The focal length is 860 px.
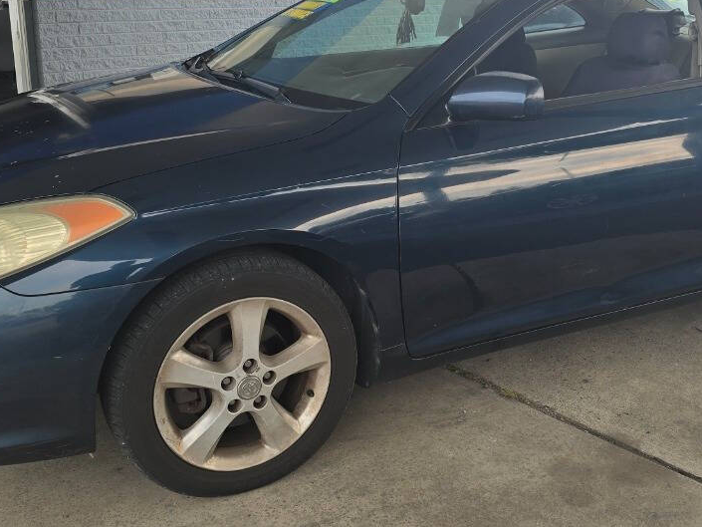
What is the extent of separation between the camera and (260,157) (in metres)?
2.44

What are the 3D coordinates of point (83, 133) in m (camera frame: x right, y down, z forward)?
(-0.80, -0.39, 2.62)

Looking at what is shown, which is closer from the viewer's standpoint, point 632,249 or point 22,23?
point 632,249

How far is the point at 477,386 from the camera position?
3243mm

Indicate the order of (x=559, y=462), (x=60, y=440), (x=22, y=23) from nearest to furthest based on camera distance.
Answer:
(x=60, y=440) < (x=559, y=462) < (x=22, y=23)

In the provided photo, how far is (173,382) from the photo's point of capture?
237 centimetres

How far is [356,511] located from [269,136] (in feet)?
3.65

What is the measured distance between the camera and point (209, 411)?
2466 millimetres

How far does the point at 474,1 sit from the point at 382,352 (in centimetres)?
128

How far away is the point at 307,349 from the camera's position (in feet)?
8.29

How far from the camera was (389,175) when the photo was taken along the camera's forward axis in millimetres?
2540

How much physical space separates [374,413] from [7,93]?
8173 mm

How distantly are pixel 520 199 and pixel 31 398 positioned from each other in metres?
1.52

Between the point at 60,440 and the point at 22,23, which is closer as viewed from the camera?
the point at 60,440

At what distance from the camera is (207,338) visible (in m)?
2.45

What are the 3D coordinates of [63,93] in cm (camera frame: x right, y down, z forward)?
(-105, -63, 320)

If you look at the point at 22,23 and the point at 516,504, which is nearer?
the point at 516,504

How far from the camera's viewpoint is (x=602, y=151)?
9.31 feet

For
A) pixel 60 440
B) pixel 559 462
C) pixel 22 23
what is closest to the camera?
pixel 60 440

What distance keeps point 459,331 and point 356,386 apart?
43cm

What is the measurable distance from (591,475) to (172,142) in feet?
5.32

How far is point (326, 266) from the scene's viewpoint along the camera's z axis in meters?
2.56

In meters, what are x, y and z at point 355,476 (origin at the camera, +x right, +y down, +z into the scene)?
(0.02, 0.65, 2.68)
